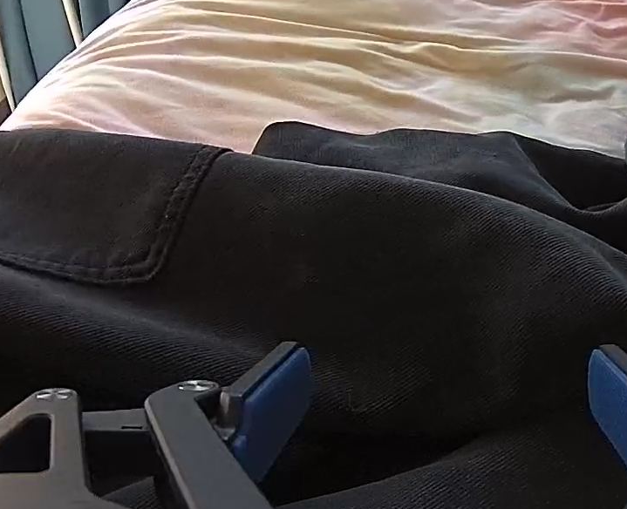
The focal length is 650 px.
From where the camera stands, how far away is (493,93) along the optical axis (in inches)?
18.87

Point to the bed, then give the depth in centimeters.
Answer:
(375,37), 54.2 centimeters

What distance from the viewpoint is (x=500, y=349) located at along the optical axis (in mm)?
193

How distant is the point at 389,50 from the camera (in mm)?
520

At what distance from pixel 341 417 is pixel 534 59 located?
41.9 cm

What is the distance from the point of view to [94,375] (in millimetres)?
192

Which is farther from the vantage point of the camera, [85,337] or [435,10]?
[435,10]

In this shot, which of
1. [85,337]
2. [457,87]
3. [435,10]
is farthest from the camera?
[435,10]

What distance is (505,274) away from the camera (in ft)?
0.652

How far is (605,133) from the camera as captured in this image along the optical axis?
17.24 inches

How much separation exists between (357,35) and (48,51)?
176.9cm

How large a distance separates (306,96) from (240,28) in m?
0.134

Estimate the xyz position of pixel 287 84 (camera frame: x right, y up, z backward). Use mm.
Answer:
(-22, 127, -481)

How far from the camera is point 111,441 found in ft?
0.314

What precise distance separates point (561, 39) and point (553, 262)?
0.427 metres

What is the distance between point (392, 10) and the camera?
1.869 feet

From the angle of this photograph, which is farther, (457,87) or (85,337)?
(457,87)

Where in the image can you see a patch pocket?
(35,221)

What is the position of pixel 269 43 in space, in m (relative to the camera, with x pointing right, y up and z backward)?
(-0.042, 0.175, -0.525)
